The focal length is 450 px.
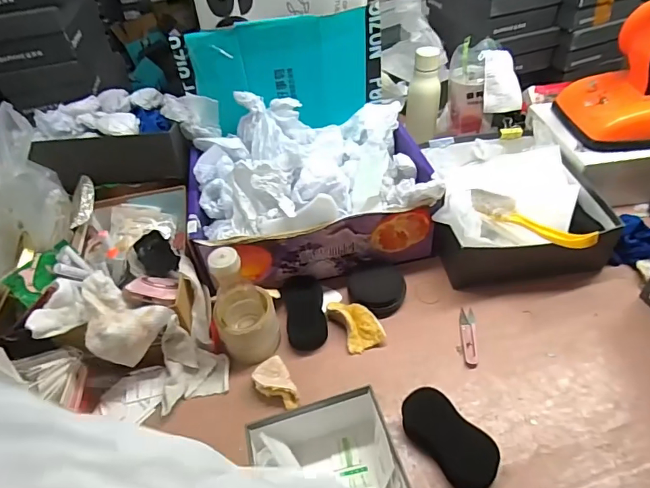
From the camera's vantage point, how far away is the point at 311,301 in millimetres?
704

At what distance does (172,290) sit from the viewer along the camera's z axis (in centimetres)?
65.3

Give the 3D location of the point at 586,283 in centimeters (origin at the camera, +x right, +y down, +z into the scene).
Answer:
(42.6, 6.4, 72.7)

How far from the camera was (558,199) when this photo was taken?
2.628 feet

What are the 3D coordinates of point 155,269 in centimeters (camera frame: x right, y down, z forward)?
(-29.6, 4.4, 77.9)

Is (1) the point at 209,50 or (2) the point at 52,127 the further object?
(2) the point at 52,127

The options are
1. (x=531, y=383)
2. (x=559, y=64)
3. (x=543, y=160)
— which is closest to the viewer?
(x=531, y=383)

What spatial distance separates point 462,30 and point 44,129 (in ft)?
3.039

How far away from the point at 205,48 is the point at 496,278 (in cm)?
62.3

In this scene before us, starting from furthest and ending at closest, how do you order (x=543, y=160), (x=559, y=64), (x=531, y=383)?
(x=559, y=64) → (x=543, y=160) → (x=531, y=383)

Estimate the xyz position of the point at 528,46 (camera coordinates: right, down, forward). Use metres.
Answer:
(0.478, -0.464, 1.044)

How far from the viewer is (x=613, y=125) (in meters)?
0.780

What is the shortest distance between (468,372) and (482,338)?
0.205ft

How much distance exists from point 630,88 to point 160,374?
36.14 inches

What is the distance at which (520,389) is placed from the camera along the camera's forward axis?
1.999 feet

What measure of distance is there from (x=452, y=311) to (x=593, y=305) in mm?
222

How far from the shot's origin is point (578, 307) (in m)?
0.702

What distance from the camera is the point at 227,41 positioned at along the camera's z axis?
29.59 inches

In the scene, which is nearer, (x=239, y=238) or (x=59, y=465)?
(x=59, y=465)

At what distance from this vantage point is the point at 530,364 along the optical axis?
636mm

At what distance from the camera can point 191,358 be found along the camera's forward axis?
646mm

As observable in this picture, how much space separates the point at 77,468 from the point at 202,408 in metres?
0.373

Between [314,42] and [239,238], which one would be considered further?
[314,42]
